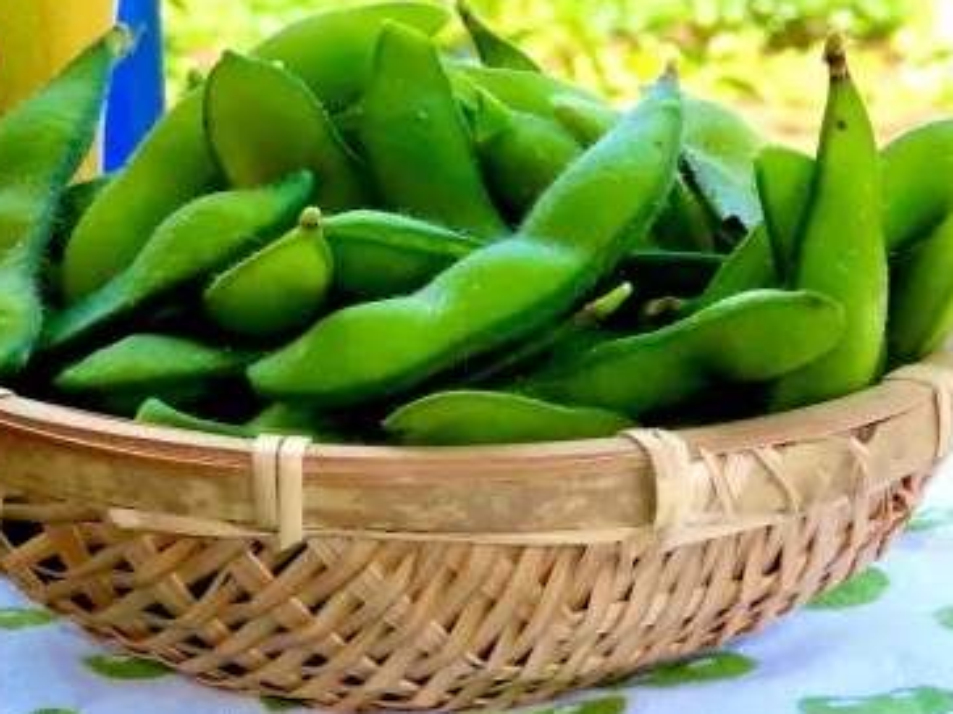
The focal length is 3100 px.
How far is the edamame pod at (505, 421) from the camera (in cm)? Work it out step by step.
Opposite edges: (384, 419), (628, 419)
Real size: about 2.5 cm
Apparent size = 628 - 384 = 244 px
Distance = focal length * real size / apparent size = 3100 * 2.5 / 244 = 31.8 cm
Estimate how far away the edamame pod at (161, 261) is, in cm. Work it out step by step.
Opposite edges: (40, 344), (312, 176)
Real size: about 3.7 cm
Apparent size = sqrt((312 - 40)^2 + (344 - 176)^2) = 320 px
Distance = focal length * real size / apparent size = 3100 * 3.7 / 320 = 35.8 cm
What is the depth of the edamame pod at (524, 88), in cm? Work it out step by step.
Opposite edges: (450, 74), (619, 113)
Real size: about 2.2 cm
Apparent size = sqrt((619 - 450)^2 + (113 - 74)^2) = 173 px
Distance = focal length * real size / apparent size = 3100 * 2.2 / 173 = 39.4 cm
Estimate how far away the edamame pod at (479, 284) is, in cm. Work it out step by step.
Opposite edges: (260, 396), (681, 100)
Real size: about 5.6 cm
Apparent size = sqrt((681 - 260)^2 + (396 - 100)^2) = 515 px
Distance = focal length * real size / apparent size = 3100 * 5.6 / 515 = 33.7 cm
